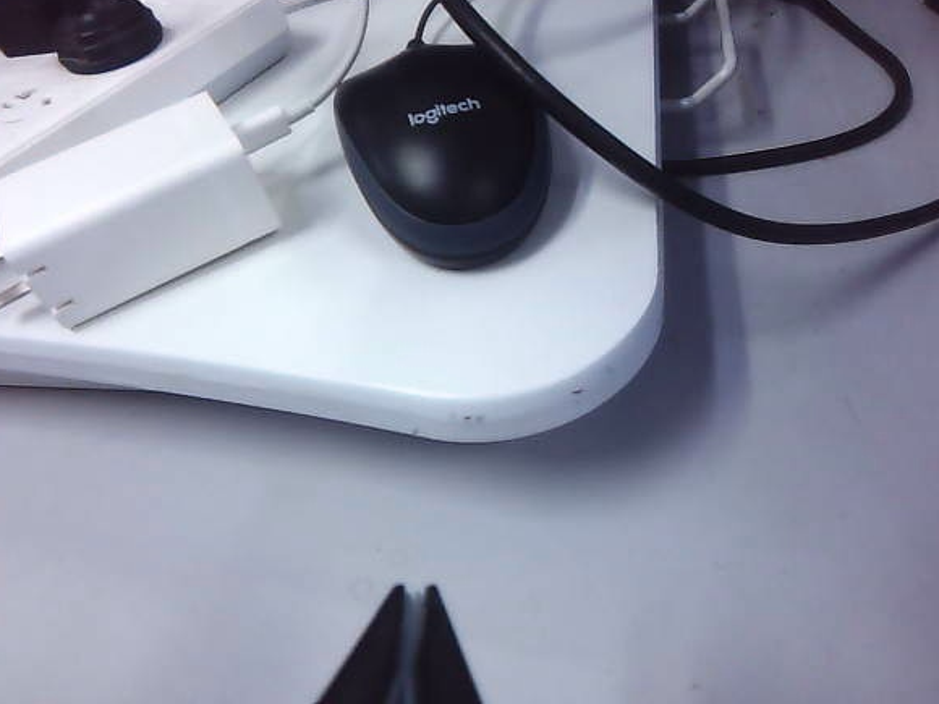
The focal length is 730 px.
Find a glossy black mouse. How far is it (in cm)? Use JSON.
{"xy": [444, 154], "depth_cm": 19.5}
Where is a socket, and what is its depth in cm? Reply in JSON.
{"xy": [16, 110], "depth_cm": 24.6}
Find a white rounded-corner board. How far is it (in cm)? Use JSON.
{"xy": [488, 366], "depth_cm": 18.0}
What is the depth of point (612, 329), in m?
0.183
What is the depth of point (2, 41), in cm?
27.4
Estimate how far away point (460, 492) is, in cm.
22.2
